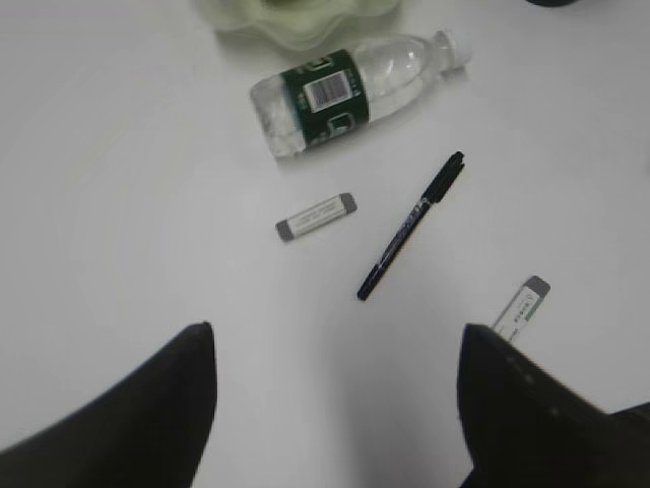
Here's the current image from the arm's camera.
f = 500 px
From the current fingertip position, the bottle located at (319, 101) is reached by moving 9 mm left, 30 mm up and 271 mm forward.
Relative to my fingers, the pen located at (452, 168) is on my right.
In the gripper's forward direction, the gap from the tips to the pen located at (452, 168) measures 288 mm.
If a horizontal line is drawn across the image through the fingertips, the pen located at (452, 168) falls above it.
